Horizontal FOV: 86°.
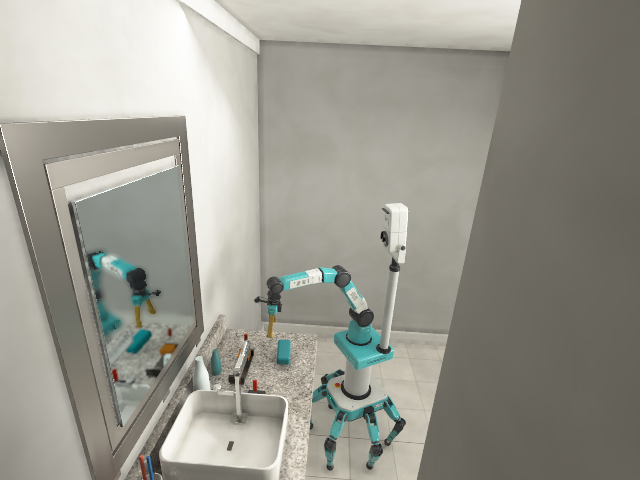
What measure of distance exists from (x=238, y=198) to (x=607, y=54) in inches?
87.57

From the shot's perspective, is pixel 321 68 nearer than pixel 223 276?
No

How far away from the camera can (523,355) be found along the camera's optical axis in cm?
47.1

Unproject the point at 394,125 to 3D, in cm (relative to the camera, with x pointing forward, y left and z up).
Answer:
(280.7, -60.7, 93.4)

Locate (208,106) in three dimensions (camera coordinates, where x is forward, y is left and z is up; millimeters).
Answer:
(1741, 564, 675)

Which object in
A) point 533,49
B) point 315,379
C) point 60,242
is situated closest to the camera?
point 533,49

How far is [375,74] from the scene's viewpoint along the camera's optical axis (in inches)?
105.53

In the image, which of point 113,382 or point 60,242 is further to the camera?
point 113,382

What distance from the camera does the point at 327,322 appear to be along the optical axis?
3.51 m

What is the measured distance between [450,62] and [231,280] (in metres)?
2.30

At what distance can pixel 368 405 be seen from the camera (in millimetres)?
2232

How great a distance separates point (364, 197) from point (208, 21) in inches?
70.47

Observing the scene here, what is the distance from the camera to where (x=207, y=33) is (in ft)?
5.48

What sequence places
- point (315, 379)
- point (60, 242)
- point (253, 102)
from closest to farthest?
1. point (60, 242)
2. point (253, 102)
3. point (315, 379)

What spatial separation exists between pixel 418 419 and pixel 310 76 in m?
2.79

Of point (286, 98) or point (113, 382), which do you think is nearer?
point (113, 382)

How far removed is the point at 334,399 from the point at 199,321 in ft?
3.51

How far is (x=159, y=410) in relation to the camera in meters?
1.42

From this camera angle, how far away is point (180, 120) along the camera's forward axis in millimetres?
1414

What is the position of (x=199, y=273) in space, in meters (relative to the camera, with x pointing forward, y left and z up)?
(1.762, 0.617, -0.171)

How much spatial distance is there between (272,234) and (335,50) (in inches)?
63.37

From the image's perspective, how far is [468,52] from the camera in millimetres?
2596

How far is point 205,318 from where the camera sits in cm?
189.2
